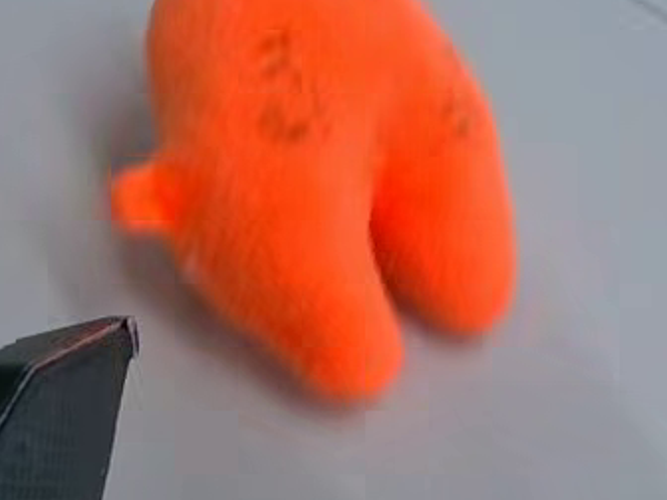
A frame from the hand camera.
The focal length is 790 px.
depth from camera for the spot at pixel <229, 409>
17.4 centimeters
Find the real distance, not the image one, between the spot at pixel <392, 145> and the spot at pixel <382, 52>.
2.0 centimeters
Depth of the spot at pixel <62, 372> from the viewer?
7.8 centimeters
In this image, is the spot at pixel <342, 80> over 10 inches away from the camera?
no
